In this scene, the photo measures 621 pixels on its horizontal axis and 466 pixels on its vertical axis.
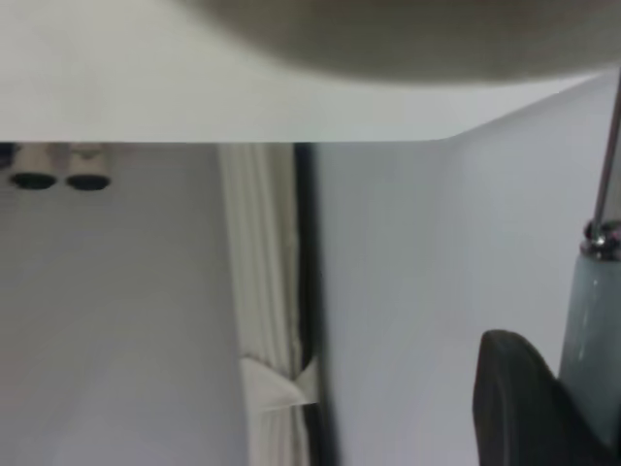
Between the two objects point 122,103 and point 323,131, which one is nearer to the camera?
point 122,103

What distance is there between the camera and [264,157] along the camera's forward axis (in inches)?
44.22

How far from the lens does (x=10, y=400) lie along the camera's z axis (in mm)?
1353

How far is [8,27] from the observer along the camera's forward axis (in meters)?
0.284

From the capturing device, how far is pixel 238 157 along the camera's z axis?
1.188 metres

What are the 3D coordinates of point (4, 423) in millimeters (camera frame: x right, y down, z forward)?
(-702, 414, 1349)

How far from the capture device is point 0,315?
4.436 feet

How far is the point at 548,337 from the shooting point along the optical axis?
0.526 m

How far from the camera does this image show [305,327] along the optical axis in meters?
1.217

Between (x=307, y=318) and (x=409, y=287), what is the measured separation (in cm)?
46.6

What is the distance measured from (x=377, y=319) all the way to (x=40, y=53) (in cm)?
69.6

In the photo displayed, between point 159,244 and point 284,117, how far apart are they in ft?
3.345

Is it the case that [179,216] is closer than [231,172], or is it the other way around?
[231,172]

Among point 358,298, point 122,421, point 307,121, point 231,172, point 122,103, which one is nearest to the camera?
point 122,103

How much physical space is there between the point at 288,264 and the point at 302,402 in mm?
289

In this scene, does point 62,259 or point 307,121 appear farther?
point 62,259

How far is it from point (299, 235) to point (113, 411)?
64.6cm

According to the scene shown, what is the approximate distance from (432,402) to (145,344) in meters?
0.870

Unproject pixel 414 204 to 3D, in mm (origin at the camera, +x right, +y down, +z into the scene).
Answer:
(128, -47, 776)

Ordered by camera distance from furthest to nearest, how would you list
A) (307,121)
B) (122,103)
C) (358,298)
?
(358,298), (307,121), (122,103)

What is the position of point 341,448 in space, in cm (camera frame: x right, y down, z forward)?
(4.8, 41.1, 117.9)

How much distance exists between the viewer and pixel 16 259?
4.475 feet

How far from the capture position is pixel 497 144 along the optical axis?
58.3cm
